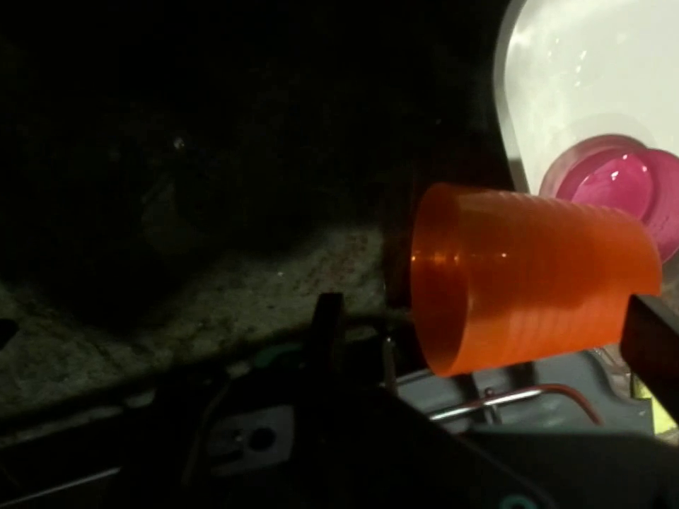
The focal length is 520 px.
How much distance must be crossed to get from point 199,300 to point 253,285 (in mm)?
27

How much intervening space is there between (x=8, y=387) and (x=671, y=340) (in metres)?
0.298

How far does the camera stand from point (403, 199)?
229 millimetres

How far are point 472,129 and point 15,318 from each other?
22.9 cm

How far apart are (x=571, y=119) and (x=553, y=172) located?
0.046 meters

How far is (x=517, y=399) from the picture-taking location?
9.72 inches

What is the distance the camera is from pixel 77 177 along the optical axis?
226 mm

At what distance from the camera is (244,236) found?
23.8 cm

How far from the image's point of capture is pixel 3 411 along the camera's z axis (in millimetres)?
286

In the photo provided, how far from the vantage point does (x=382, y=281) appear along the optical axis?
0.248 metres

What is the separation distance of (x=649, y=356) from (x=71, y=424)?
0.282 metres

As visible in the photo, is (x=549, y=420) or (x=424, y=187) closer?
(x=424, y=187)

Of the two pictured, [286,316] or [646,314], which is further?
[286,316]

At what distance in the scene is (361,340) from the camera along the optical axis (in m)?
0.263

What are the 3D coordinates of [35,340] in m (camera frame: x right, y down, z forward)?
(-0.146, 0.042, 0.265)

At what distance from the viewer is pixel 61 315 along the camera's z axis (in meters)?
0.258

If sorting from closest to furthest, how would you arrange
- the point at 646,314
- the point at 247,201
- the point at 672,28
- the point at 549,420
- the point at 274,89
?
the point at 646,314 → the point at 274,89 → the point at 247,201 → the point at 549,420 → the point at 672,28

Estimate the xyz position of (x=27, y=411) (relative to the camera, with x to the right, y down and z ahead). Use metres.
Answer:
(-0.162, 0.082, 0.286)

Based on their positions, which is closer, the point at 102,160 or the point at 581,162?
the point at 102,160

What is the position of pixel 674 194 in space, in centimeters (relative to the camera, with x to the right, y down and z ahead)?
(28.9, -5.2, 42.6)

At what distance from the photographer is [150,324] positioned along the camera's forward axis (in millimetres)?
260

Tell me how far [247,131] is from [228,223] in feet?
0.140

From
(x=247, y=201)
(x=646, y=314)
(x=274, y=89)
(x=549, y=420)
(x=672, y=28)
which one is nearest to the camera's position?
(x=646, y=314)
